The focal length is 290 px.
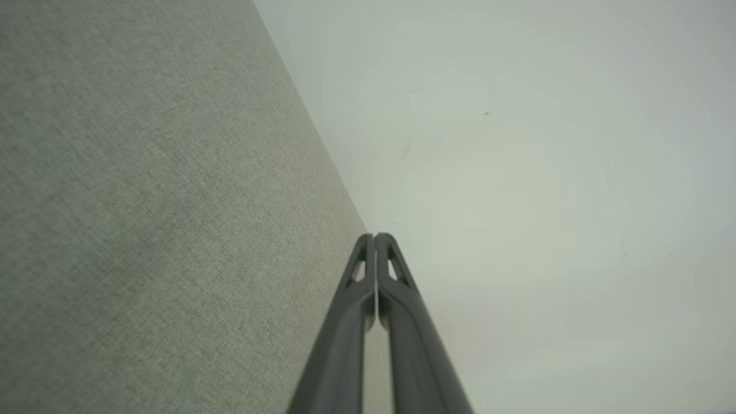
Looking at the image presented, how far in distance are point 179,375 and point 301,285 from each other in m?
0.11

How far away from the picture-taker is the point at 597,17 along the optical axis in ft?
1.55

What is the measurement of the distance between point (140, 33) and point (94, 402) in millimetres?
187

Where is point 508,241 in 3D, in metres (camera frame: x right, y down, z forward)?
(0.345, 0.086, 0.708)

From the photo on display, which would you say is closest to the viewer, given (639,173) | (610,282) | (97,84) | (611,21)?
(97,84)

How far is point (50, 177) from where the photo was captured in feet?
0.35

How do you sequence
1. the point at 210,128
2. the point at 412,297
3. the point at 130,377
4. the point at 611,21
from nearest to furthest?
the point at 412,297 < the point at 130,377 < the point at 210,128 < the point at 611,21

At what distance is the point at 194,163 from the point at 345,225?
0.695 feet

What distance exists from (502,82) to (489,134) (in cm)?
9.7

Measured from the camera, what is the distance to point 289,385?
7.36 inches

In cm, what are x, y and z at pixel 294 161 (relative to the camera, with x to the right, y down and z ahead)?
(-7.2, -4.5, 29.0)

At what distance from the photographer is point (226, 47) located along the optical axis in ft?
0.81

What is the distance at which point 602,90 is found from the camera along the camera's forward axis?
527 millimetres

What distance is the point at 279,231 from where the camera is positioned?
0.746 feet

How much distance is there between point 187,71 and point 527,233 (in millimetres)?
724

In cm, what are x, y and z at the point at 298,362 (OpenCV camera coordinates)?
(-4.9, 11.0, 20.0)

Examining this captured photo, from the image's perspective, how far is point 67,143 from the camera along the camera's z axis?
0.12 metres

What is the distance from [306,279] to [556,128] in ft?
1.89

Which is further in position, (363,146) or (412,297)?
(363,146)

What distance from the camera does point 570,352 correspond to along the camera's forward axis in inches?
35.13

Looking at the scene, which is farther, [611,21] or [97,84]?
[611,21]

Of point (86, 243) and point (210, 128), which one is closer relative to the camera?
point (86, 243)

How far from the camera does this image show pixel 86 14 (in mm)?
139
